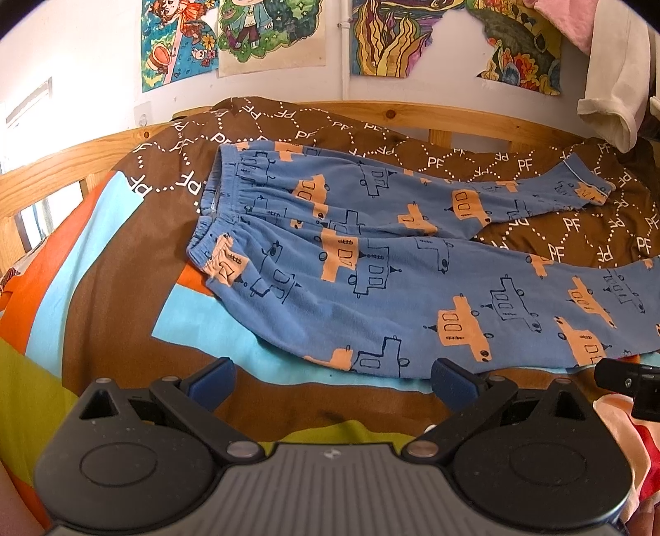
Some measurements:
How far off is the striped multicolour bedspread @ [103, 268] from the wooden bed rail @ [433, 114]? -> 60.6 centimetres.
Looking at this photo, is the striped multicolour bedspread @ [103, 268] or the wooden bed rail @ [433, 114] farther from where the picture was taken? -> The wooden bed rail.
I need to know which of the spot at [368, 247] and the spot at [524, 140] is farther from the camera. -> The spot at [524, 140].
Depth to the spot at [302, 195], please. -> 36.0 centimetres.
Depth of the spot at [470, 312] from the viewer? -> 26.9 centimetres.
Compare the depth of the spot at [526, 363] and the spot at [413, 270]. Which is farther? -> The spot at [413, 270].
